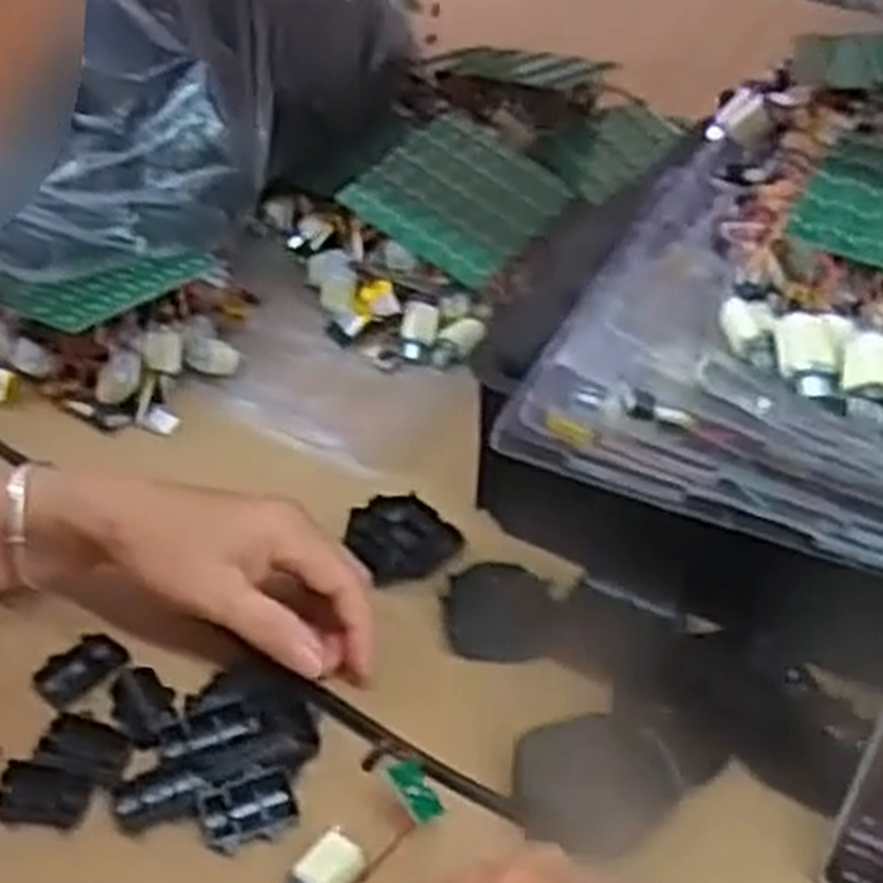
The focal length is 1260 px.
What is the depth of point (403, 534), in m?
0.634
